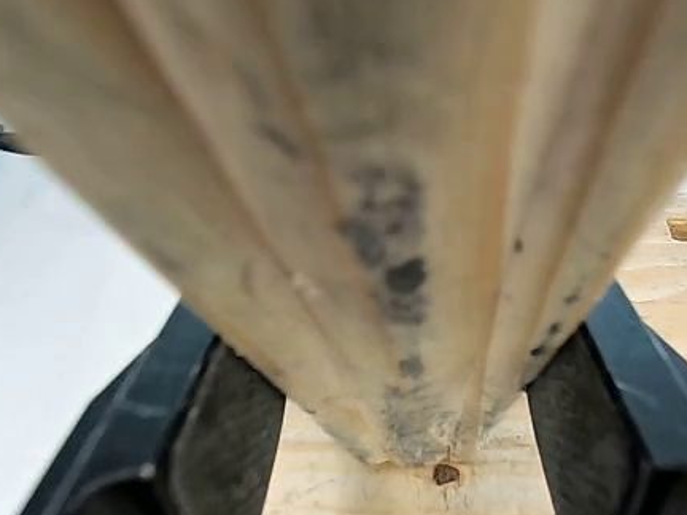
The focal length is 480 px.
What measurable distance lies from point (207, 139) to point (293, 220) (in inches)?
0.50

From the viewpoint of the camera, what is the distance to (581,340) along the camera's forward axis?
0.06 meters

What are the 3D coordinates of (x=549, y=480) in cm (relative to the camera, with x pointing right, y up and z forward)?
(3.0, -3.3, 7.0)

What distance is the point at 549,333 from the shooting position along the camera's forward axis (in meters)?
0.06

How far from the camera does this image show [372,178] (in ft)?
0.17

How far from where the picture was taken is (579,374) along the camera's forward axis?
0.201 ft

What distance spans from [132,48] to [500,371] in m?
0.06

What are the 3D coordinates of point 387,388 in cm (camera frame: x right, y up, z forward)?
(0.7, -1.9, 7.1)

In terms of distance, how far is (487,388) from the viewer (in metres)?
0.07

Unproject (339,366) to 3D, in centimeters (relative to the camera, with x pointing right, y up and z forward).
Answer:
(0.0, -1.5, 6.9)

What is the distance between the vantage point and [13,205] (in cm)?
29.8

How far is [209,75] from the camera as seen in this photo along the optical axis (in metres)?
0.04

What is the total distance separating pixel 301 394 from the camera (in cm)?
7.5

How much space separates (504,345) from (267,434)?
3.8cm

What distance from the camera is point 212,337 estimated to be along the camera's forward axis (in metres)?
0.07

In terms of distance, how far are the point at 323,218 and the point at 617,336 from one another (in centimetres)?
4.1

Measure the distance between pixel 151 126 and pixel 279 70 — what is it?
1.4cm
